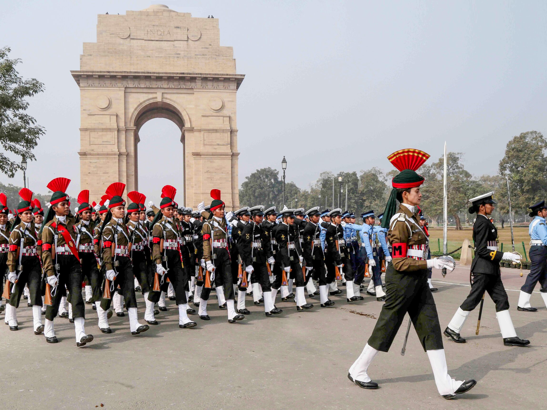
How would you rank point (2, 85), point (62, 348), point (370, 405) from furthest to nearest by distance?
point (2, 85) > point (62, 348) > point (370, 405)

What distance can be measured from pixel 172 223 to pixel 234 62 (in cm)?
3036

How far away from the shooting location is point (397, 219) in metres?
4.97

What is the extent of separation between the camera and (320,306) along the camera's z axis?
33.5 ft

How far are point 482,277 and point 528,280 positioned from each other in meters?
2.80

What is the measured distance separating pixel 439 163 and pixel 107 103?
51419 mm

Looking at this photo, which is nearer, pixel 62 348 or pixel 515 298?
pixel 62 348

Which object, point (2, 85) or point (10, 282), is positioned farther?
point (2, 85)

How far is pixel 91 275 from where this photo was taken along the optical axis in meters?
8.08

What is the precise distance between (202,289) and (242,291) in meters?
0.78

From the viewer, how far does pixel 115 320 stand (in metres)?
9.16

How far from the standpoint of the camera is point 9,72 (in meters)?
21.8

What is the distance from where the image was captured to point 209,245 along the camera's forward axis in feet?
28.0

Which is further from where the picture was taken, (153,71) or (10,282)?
(153,71)

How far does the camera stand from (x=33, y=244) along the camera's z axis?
8156mm

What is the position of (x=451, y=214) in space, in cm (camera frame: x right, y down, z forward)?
(2299, 121, 6345)

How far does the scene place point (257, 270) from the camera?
31.8 feet

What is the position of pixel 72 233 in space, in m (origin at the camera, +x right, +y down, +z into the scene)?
(-3.11, 0.44, 7.61)

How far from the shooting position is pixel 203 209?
1046 cm

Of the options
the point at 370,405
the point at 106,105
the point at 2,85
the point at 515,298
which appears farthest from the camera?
the point at 106,105

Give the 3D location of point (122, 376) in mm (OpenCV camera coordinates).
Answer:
(-1704, 1926, 5535)

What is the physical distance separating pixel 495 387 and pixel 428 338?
3.18 ft

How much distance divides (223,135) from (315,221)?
27.0 meters
